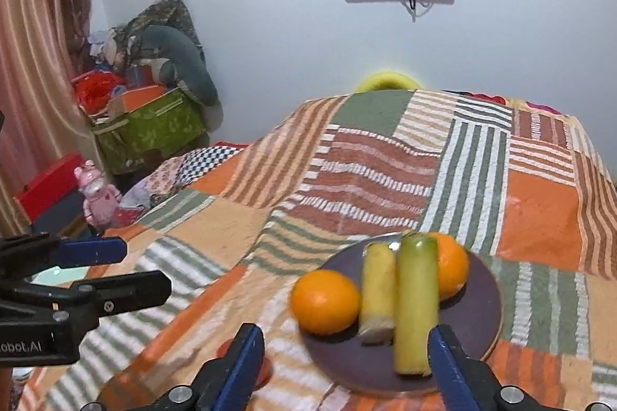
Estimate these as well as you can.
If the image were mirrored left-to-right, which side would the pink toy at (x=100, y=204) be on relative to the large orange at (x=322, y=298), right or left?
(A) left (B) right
B
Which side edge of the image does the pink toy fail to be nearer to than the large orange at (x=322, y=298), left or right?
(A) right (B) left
A
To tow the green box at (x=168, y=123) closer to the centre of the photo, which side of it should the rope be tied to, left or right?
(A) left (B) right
B
